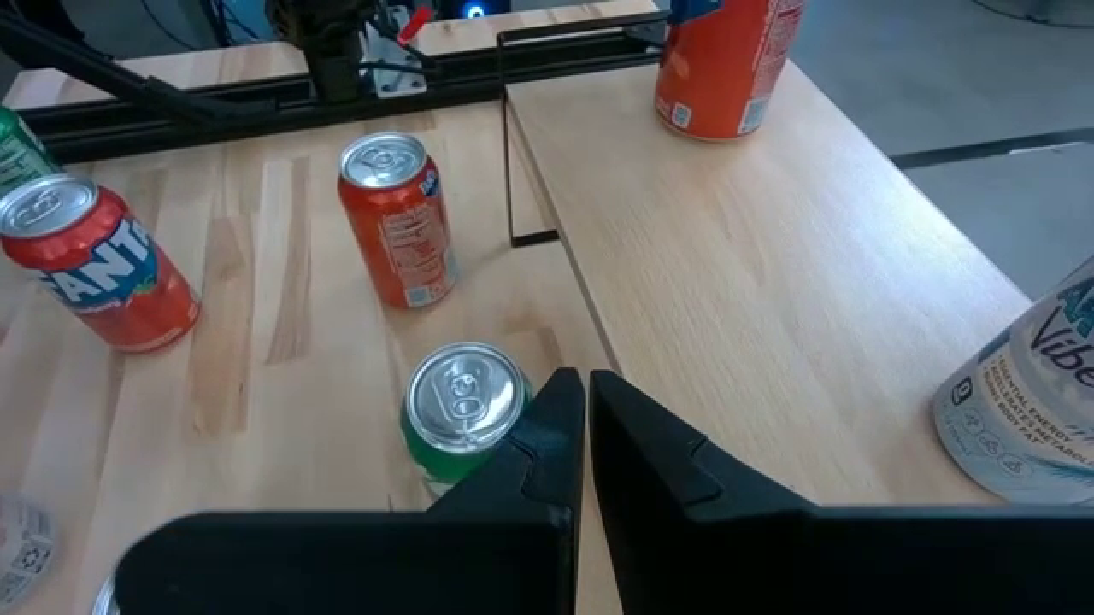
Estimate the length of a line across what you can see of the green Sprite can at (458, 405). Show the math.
Physical span: about 6.0 cm
Endpoints: (411, 453), (506, 358)
Span in pixels = sqrt((506 - 411)^2 + (453 - 358)^2) = 134 px
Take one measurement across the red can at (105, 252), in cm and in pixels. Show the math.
Physical span: about 6.5 cm
Endpoints: (62, 301), (135, 219)
Span in pixels = sqrt((135 - 62)^2 + (301 - 219)^2) = 110 px
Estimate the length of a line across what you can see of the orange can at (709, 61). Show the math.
Physical span: about 6.1 cm
Endpoints: (664, 53), (778, 74)
Span in pixels = sqrt((778 - 664)^2 + (74 - 53)^2) = 116 px
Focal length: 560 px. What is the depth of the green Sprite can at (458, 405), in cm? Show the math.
Depth = focal length * physical span / span in pixels = 560 * 6.0 / 134 = 25.1 cm
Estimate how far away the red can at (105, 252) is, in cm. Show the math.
Depth = focal length * physical span / span in pixels = 560 * 6.5 / 110 = 33.1 cm
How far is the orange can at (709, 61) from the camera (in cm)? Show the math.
Depth = focal length * physical span / span in pixels = 560 * 6.1 / 116 = 29.4 cm
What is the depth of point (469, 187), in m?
0.515
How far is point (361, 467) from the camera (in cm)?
35.4
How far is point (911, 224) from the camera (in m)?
0.282
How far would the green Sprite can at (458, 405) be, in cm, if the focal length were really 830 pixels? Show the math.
Depth = focal length * physical span / span in pixels = 830 * 6.0 / 134 = 37.2 cm
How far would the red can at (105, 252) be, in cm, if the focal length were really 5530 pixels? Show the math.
Depth = focal length * physical span / span in pixels = 5530 * 6.5 / 110 = 326.8 cm
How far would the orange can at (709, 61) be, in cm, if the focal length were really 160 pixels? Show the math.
Depth = focal length * physical span / span in pixels = 160 * 6.1 / 116 = 8.4 cm
